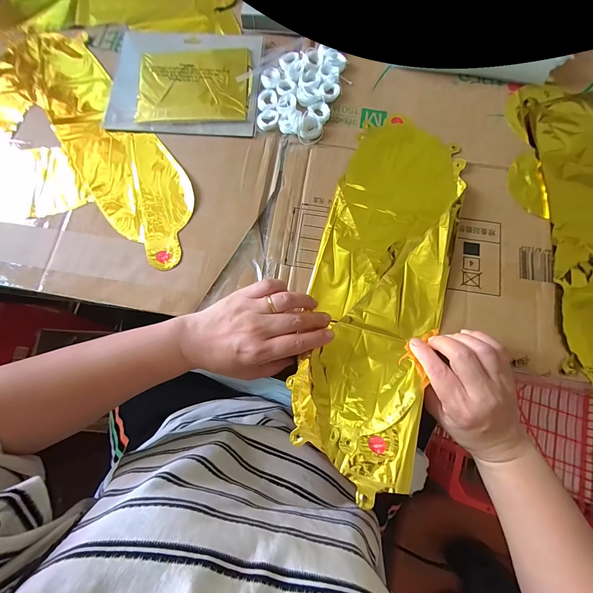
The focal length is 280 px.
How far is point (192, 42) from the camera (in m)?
0.384
